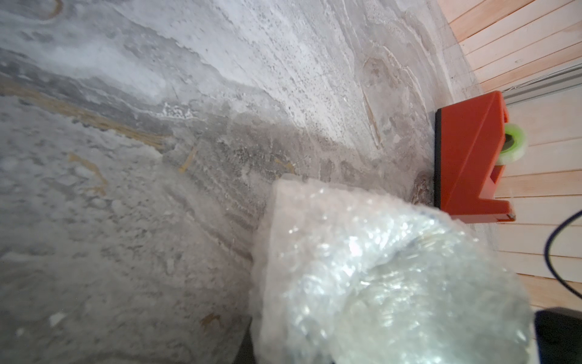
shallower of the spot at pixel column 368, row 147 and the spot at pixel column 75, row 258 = the spot at pixel column 75, row 258
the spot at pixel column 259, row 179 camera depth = 11.4 centimetres
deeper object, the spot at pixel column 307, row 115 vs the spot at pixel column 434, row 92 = the spot at pixel column 434, row 92
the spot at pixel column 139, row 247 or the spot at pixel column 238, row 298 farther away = the spot at pixel column 238, row 298
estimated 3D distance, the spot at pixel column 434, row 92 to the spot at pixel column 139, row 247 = 38.5 centimetres
